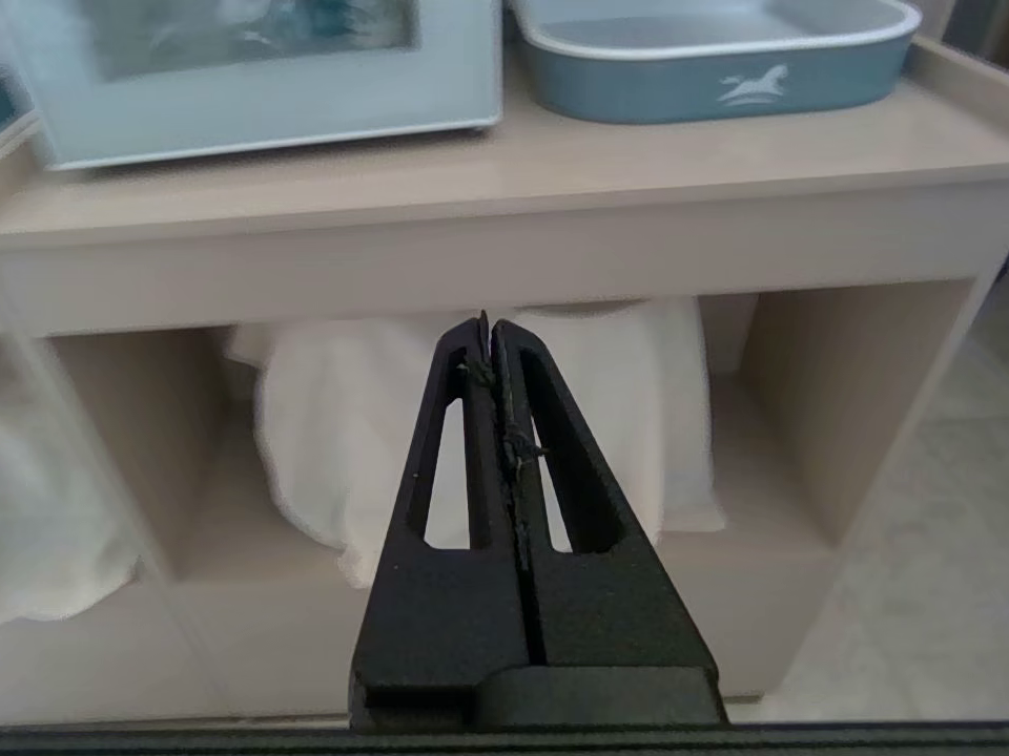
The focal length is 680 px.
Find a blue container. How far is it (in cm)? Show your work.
Pixel: (637, 61)
Opposite edges: (528, 61), (903, 61)
Size in the image = 903 - 528 = 375 px
True size: about 31.9 cm
Depth = focal length * true size / size in the image = 680 * 31.9 / 375 = 57.8 cm
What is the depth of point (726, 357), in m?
1.048
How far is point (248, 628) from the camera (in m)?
0.896
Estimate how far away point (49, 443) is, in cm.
81.5
